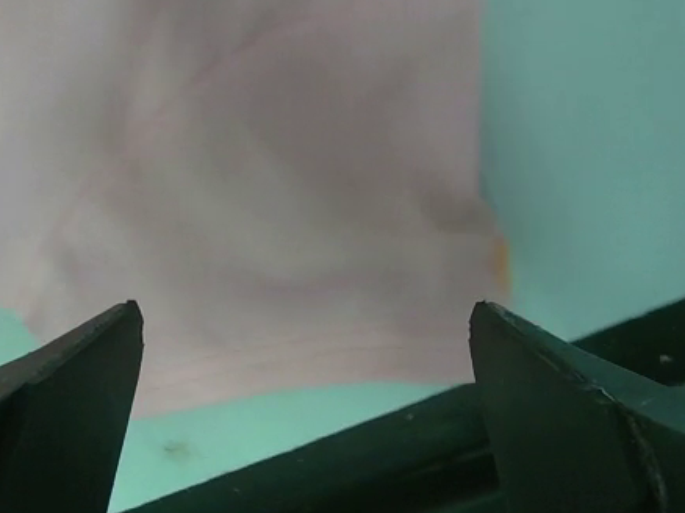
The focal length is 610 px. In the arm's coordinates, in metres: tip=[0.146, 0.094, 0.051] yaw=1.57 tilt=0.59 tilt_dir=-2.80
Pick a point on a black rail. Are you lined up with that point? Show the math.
Black rail: pixel (319, 498)
Going straight down, the gripper lands at: (337, 260)
Offset right in the picture ≈ -0.008 m
Offset up in the picture ≈ -0.101 m
Picture right, in the arm's axes = (cos(yaw), sin(yaw)) = (cos(1.57), sin(1.57)) = (0.001, 1.000)
Picture up, in the arm's axes = (-sin(yaw), cos(yaw)) = (-1.000, 0.001)
Move = offset right × picture right + offset up × picture up = -0.008 × (0.001, 1.000) + (-0.101) × (-1.000, 0.001) = (0.101, -0.008) m
Goal = tip + move = (0.146, 0.094) + (0.101, -0.008) = (0.247, 0.086) m
Distance to move = √(0.101² + (-0.008)²) = 0.101 m
Lined up (within 0.02 m)? 0.101 ≥ 0.02, so no
